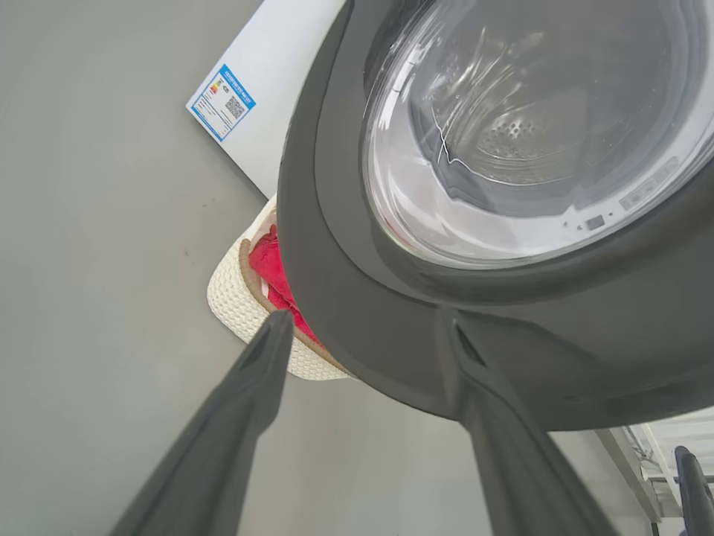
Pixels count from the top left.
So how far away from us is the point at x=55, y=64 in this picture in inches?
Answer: 17.8 inches
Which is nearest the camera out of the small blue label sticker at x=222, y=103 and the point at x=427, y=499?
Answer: the small blue label sticker at x=222, y=103
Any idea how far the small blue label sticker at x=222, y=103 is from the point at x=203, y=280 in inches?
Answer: 11.3 inches
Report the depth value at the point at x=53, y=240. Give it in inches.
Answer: 16.1 inches
